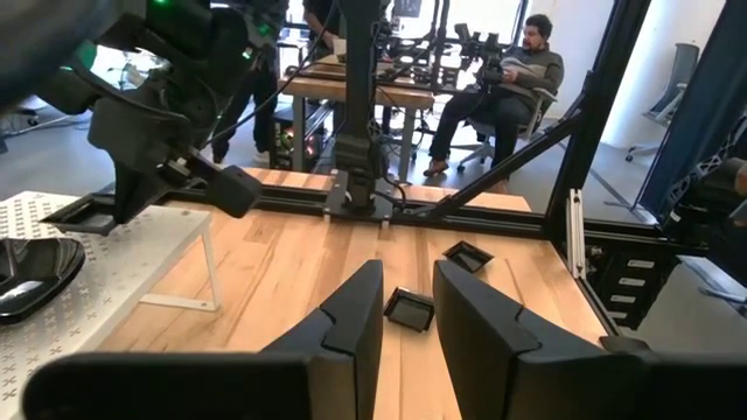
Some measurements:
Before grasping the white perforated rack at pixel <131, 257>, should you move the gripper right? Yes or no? no
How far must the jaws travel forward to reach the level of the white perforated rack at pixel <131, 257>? 8.2in
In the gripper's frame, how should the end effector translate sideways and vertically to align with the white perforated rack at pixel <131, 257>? left: 9.1in, then down: 3.8in
